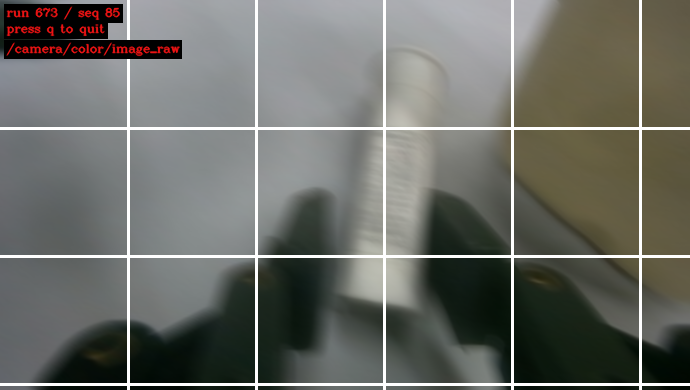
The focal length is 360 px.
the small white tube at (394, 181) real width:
1.9 cm.
